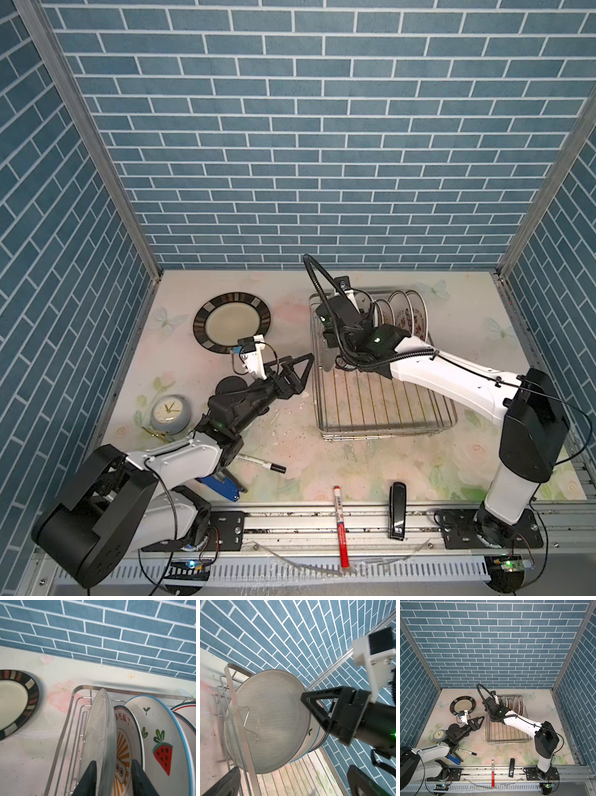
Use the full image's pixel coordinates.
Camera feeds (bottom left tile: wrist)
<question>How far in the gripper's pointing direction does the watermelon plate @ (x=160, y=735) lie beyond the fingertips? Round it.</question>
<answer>0.06 metres</answer>
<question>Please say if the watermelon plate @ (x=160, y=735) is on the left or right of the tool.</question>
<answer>right</answer>
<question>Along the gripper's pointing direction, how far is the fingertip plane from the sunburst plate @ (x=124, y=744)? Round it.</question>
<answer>0.07 metres</answer>
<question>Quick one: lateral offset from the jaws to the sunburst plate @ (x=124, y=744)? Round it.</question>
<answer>0.02 metres right</answer>
